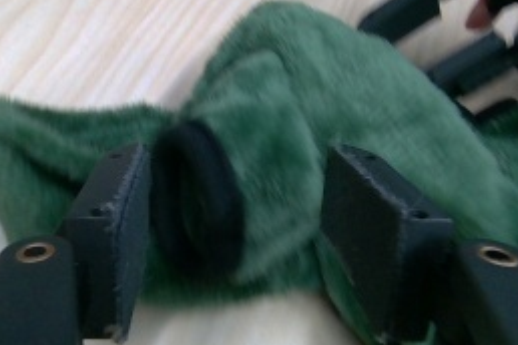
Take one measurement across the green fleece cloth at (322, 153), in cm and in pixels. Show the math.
Actual size ~ 10.3 cm
Opposite edges: (276, 292), (362, 35)
Size in pixels = sqrt((362 - 276)**2 + (292 - 35)**2) = 271 px
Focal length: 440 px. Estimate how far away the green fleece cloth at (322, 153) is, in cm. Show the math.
Distance from the camera = focal length * actual size / size in pixels = 440 * 10.3 / 271 = 16.7 cm
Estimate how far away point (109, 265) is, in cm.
7.3
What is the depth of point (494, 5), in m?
0.232
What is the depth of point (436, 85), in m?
0.172
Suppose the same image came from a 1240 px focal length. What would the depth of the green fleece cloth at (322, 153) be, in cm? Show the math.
Distance from the camera = focal length * actual size / size in pixels = 1240 * 10.3 / 271 = 47.1 cm
